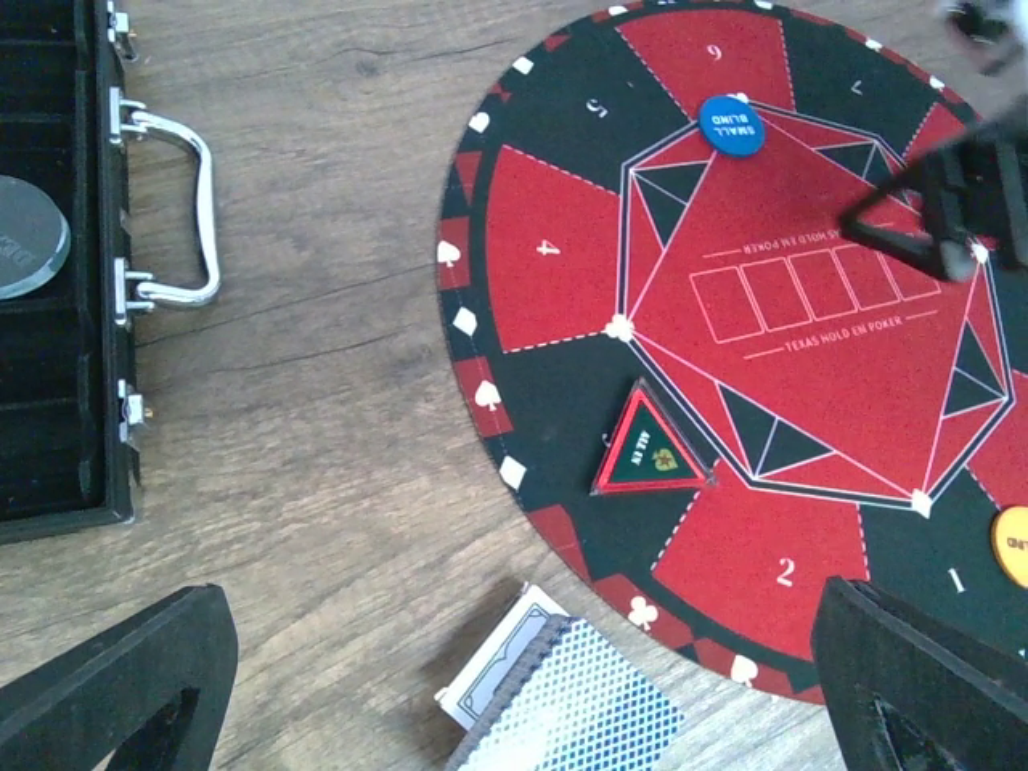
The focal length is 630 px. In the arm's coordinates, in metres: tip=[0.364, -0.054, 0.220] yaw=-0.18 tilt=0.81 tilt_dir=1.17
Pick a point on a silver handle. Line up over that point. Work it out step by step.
Silver handle: at (145, 124)
Going straight down, the gripper lands at: (424, 620)
Gap right in the picture ≈ -0.150 m
Gap up in the picture ≈ 0.230 m
Picture right, in the arm's axes = (cos(yaw), sin(yaw)) = (cos(-0.18), sin(-0.18)) = (0.984, -0.179)
Picture up, in the arm's axes = (-sin(yaw), cos(yaw)) = (0.179, 0.984)
Move = gap right * picture right + gap up * picture up = -0.150 * (0.984, -0.179) + 0.230 * (0.179, 0.984) = (-0.106, 0.253) m
Target = tip + move = (0.364, -0.054) + (-0.106, 0.253) = (0.258, 0.199) m
Distance to move = sqrt((-0.106)^2 + 0.253^2) = 0.274 m
Already lined up (within 0.02 m)? 0.274 >= 0.02, so no
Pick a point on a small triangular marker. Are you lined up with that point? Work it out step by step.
Small triangular marker: at (651, 458)
Going straight down, the gripper lands at: (424, 620)
Gap right in the picture ≈ 0.116 m
Gap up in the picture ≈ 0.080 m
Picture right, in the arm's axes = (cos(yaw), sin(yaw)) = (cos(-0.18), sin(-0.18)) = (0.984, -0.179)
Picture up, in the arm's axes = (-sin(yaw), cos(yaw)) = (0.179, 0.984)
Move = gap right * picture right + gap up * picture up = 0.116 * (0.984, -0.179) + 0.080 * (0.179, 0.984) = (0.128, 0.058) m
Target = tip + move = (0.364, -0.054) + (0.128, 0.058) = (0.492, 0.004) m
Distance to move = sqrt(0.128^2 + 0.058^2) = 0.141 m
Lined up (within 0.02 m)? 0.141 >= 0.02, so no
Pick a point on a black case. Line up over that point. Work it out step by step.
Black case: at (73, 410)
Going straight down, the gripper lands at: (424, 620)
Gap right in the picture ≈ -0.151 m
Gap up in the picture ≈ 0.083 m
Picture right, in the arm's axes = (cos(yaw), sin(yaw)) = (cos(-0.18), sin(-0.18)) = (0.984, -0.179)
Picture up, in the arm's axes = (-sin(yaw), cos(yaw)) = (0.179, 0.984)
Move = gap right * picture right + gap up * picture up = -0.151 * (0.984, -0.179) + 0.083 * (0.179, 0.984) = (-0.134, 0.109) m
Target = tip + move = (0.364, -0.054) + (-0.134, 0.109) = (0.230, 0.055) m
Distance to move = sqrt((-0.134)^2 + 0.109^2) = 0.173 m
Already lined up (within 0.02 m)? 0.173 >= 0.02, so no
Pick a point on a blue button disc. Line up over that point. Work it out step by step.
Blue button disc: at (730, 124)
Going straight down, the gripper lands at: (424, 620)
Gap right in the picture ≈ 0.192 m
Gap up in the picture ≈ 0.314 m
Picture right, in the arm's axes = (cos(yaw), sin(yaw)) = (cos(-0.18), sin(-0.18)) = (0.984, -0.179)
Picture up, in the arm's axes = (-sin(yaw), cos(yaw)) = (0.179, 0.984)
Move = gap right * picture right + gap up * picture up = 0.192 * (0.984, -0.179) + 0.314 * (0.179, 0.984) = (0.245, 0.275) m
Target = tip + move = (0.364, -0.054) + (0.245, 0.275) = (0.609, 0.221) m
Distance to move = sqrt(0.245^2 + 0.275^2) = 0.368 m
Already lined up (within 0.02 m)? 0.368 >= 0.02, so no
